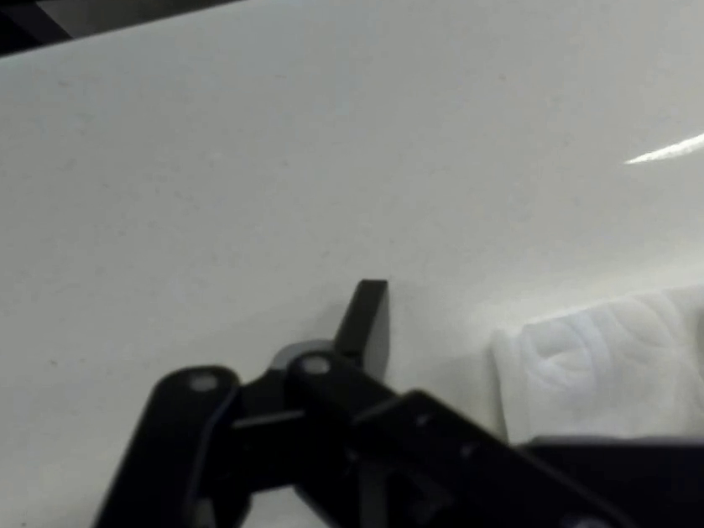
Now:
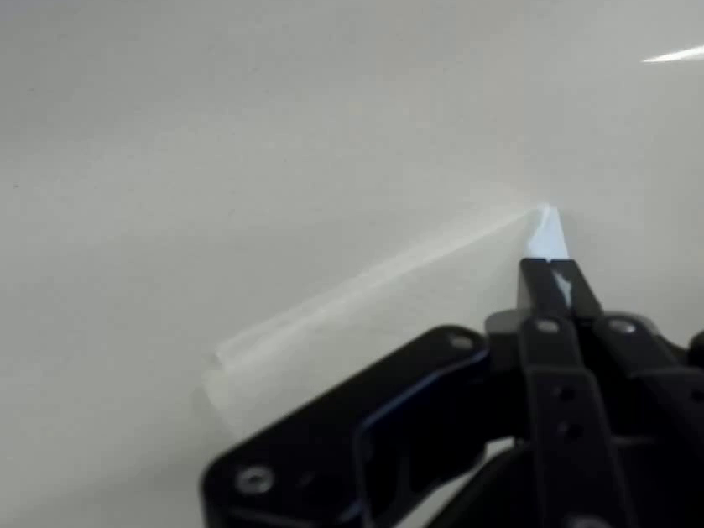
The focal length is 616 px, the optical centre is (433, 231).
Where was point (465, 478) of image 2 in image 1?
on the gripper
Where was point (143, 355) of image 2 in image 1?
out of view
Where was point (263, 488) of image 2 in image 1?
on the gripper
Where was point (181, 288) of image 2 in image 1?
out of view
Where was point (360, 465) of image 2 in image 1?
on the gripper
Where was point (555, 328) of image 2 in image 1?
on the gripper
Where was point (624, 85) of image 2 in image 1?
out of view
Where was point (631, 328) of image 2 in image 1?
on the gripper
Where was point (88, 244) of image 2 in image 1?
out of view
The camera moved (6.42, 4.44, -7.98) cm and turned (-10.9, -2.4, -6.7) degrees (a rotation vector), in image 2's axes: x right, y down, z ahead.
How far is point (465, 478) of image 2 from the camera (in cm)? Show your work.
Same point in image 1: it moves with the camera, so can't triangulate
Estimated depth ≈ 12.3 cm
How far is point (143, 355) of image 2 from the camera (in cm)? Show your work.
Same point in image 1: out of view, so can't triangulate
Estimated depth ≈ 25.4 cm
